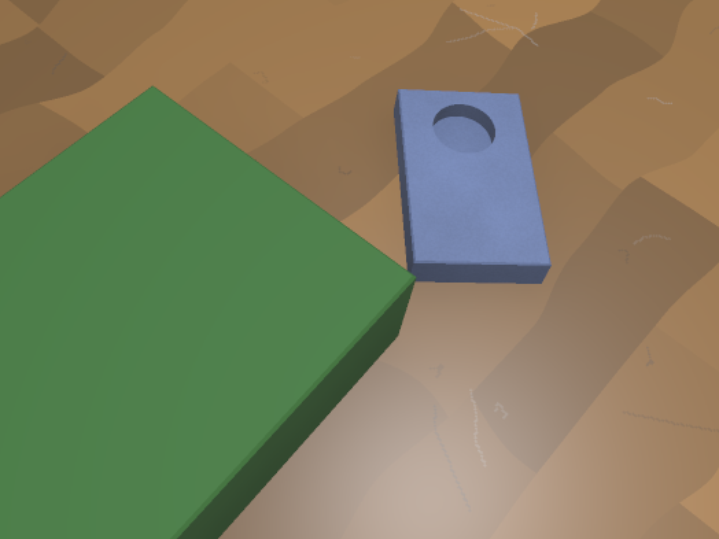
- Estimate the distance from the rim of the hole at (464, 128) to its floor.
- Roughly 0.6 cm
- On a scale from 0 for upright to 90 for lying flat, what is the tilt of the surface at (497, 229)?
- Roughly 90°
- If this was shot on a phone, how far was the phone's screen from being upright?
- Roughly 58°
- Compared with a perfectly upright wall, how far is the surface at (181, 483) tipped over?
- Roughly 90°
